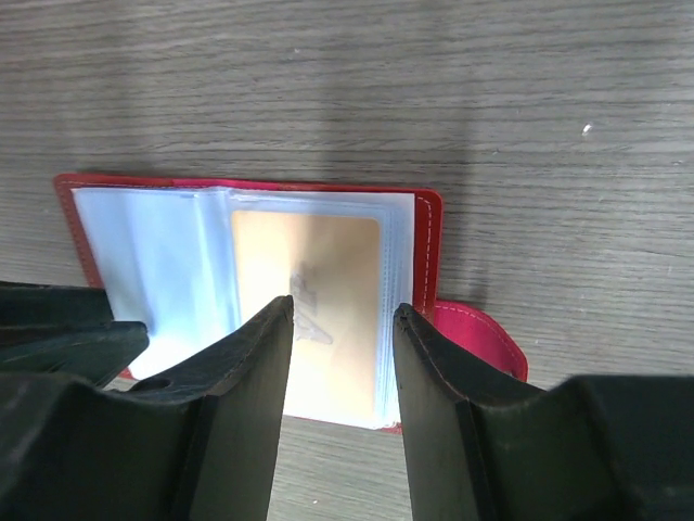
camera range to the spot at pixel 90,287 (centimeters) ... 19.8
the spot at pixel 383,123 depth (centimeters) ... 13.8
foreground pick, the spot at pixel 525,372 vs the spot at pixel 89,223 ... spot at pixel 525,372
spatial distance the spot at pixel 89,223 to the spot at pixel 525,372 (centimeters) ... 17.8
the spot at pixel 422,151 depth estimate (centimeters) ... 13.8
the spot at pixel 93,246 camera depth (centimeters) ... 17.8
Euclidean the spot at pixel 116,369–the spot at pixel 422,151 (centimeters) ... 14.8
